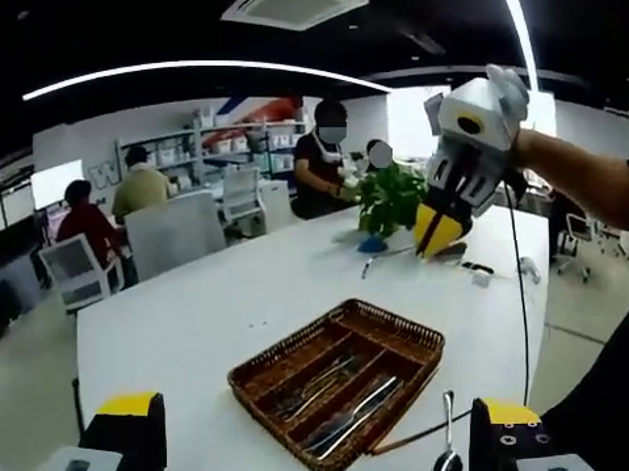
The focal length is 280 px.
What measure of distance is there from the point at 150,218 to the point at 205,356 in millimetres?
838

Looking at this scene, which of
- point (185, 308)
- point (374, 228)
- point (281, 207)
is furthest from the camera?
point (281, 207)

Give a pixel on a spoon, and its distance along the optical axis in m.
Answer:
(448, 457), 0.271 m

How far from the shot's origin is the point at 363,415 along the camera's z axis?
1.232 feet

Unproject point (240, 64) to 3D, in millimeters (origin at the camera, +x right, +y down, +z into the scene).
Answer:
(-1101, -2592, 3497)

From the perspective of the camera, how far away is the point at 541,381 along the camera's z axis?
3.406ft

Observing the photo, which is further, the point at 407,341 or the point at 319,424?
the point at 407,341

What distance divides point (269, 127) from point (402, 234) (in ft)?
17.14

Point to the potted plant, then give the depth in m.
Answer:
(389, 202), 0.868 m

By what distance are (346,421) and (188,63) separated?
4.21 meters

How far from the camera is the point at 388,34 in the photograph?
3323 mm

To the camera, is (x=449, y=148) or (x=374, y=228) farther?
(x=374, y=228)

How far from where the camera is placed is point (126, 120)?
13.066 ft

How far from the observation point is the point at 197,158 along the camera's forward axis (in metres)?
4.84

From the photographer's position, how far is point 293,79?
5.52 m

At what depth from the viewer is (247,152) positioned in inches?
212.90

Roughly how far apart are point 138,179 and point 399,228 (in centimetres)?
198.3

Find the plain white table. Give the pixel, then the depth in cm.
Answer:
(213, 319), 68.2 cm

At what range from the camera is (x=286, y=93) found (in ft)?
18.70

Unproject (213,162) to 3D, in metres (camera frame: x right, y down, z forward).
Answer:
(-1.985, -1.484, 5.102)

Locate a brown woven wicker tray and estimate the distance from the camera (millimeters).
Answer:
[401, 335], 552 millimeters
